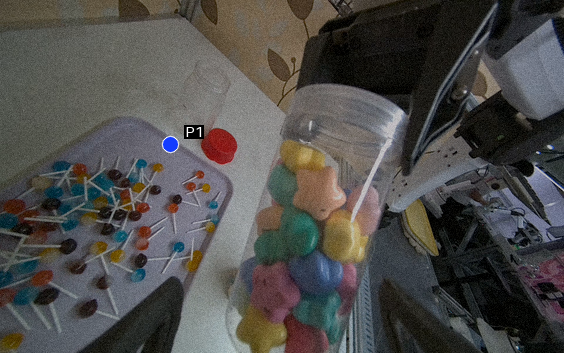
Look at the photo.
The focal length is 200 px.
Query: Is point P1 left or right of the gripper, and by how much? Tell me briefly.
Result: 208 mm to the left, approximately.
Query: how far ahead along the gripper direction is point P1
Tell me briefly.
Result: 293 mm or so.
